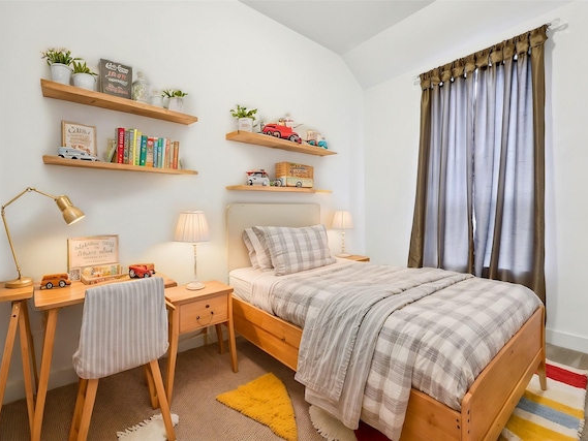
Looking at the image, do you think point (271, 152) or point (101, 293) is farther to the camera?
point (271, 152)

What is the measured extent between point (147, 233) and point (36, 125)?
93cm

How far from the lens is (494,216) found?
9.26 feet

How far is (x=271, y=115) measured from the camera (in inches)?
123

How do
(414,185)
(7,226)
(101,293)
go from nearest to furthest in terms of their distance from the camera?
(101,293)
(7,226)
(414,185)

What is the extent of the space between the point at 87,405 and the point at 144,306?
485 millimetres

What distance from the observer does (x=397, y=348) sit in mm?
1308

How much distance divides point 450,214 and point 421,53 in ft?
5.96

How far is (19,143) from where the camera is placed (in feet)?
6.16

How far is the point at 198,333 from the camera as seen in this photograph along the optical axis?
2622 millimetres

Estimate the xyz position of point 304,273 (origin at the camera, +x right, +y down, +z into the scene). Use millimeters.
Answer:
(87, 427, 2457)

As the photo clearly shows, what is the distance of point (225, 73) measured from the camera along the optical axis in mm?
2776

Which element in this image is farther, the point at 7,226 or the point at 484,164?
the point at 484,164

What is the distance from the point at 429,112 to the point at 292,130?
157 centimetres

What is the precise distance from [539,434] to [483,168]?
2189 mm

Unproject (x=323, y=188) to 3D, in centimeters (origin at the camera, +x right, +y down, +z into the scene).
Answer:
(37, -39, 367)

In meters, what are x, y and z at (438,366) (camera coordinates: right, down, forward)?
(0.57, 0.57, 1.18)

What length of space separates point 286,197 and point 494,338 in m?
2.28

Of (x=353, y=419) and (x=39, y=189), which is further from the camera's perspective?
(x=39, y=189)

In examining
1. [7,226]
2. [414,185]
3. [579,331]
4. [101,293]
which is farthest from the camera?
[414,185]

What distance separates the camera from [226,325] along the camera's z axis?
2360mm

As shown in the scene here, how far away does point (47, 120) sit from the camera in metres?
1.96

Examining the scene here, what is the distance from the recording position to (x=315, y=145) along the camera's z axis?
333cm
